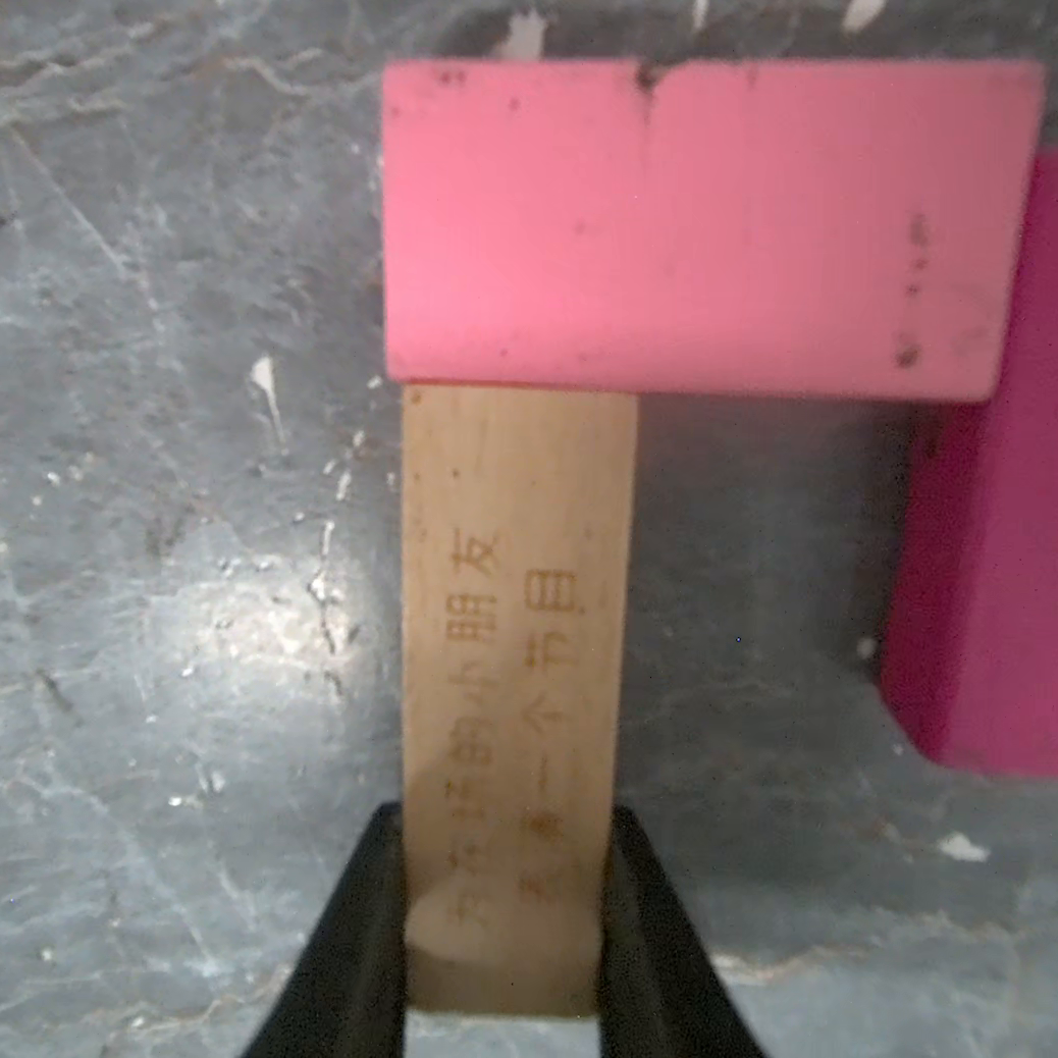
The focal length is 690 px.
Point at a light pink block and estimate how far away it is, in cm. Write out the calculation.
Position in the image: (699, 227)
Edge pixels: (383, 229), (1018, 230)
Apparent size = √((1018 - 383)² + (230 - 229)²) = 635 px
Physical size ≈ 6.0 cm
Distance = focal length × physical size / apparent size = 690 × 6.0 / 635 = 6.5 cm
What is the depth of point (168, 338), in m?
0.086
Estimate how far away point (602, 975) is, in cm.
8.4
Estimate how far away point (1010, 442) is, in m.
0.067
